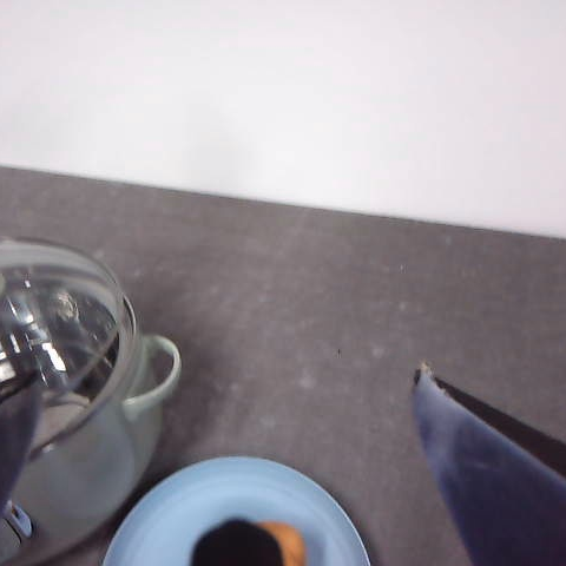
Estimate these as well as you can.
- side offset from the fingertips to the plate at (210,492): 0.6 in left
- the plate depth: 17.9 in
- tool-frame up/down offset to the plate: 10.2 in down
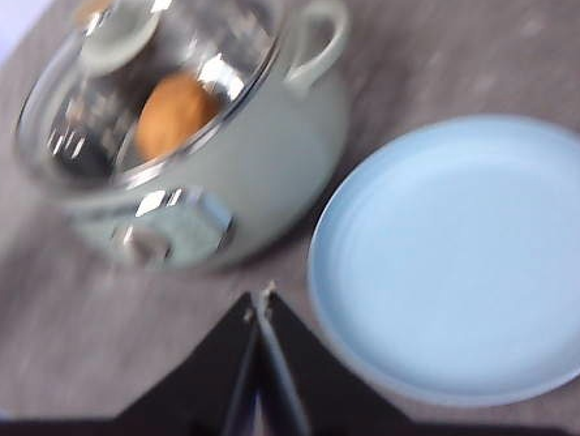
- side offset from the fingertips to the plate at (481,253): 5.6 in right
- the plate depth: 14.8 in
